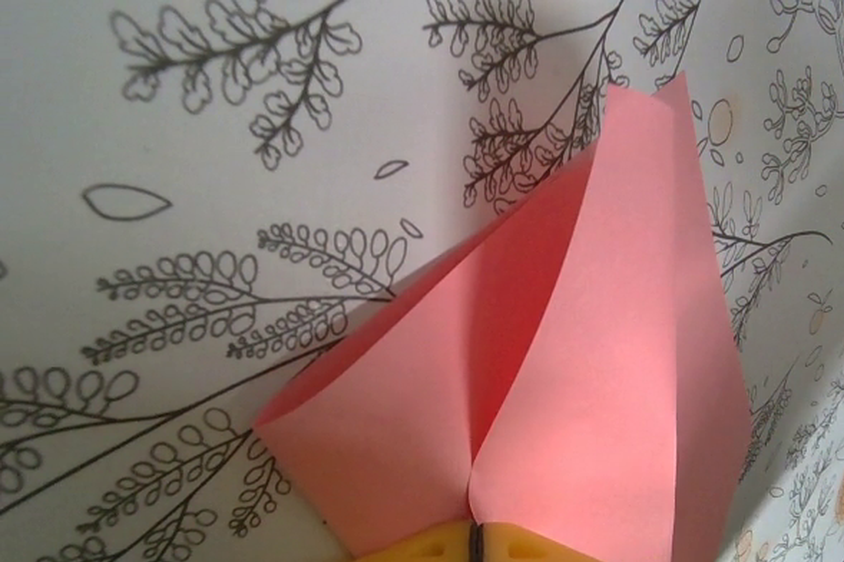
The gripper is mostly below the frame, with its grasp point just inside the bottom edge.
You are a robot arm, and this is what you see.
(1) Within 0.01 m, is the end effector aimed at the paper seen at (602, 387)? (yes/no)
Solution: No.
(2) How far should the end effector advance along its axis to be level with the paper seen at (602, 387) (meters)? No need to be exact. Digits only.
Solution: 0.01
